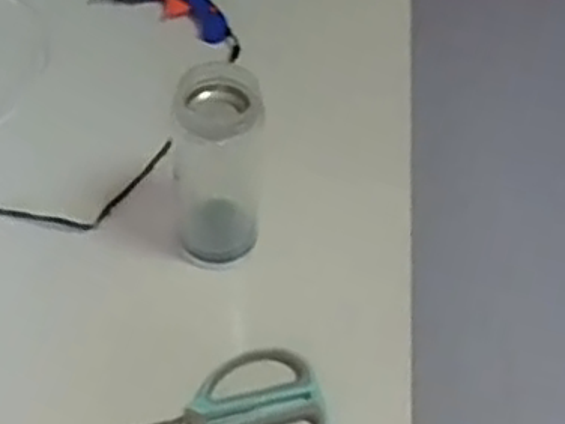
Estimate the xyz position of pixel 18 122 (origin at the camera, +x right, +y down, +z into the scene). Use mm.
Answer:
(-257, -87, 945)

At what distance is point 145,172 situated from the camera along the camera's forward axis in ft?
2.873

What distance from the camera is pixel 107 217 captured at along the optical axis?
83.6 centimetres

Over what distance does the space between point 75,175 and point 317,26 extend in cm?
39.5

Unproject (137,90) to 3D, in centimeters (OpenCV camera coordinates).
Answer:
(-14.5, -12.1, 97.0)

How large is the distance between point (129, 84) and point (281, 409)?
393 mm

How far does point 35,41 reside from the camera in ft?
3.195

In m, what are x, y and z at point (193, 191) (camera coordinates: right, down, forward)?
(-0.075, -0.017, 0.816)

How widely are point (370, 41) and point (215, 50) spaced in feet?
0.950

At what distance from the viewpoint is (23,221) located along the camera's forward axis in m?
0.836

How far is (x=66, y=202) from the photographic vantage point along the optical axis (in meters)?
0.933

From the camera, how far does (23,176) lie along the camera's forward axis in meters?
0.929

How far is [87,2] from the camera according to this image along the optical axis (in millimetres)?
981

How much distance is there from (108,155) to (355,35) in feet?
1.299

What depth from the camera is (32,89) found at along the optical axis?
3.137ft

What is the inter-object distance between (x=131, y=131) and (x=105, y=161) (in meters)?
0.039

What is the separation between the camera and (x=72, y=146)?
37.34 inches

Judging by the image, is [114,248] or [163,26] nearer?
[114,248]

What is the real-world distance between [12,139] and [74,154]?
0.061 metres
